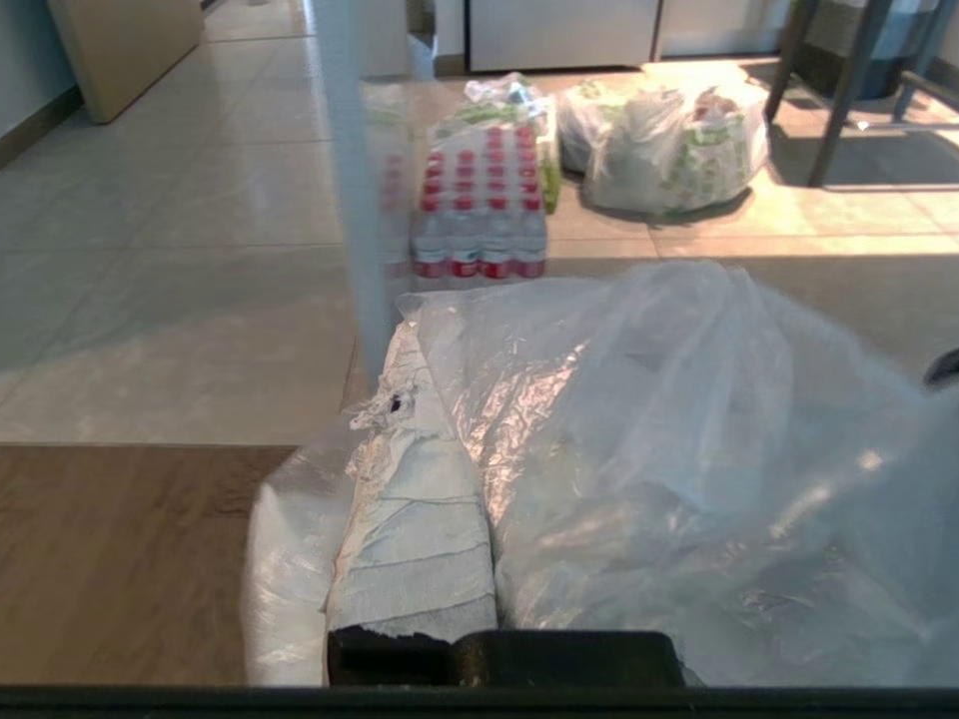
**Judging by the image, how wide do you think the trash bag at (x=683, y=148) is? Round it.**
0.3 m

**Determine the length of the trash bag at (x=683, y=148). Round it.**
0.4 m

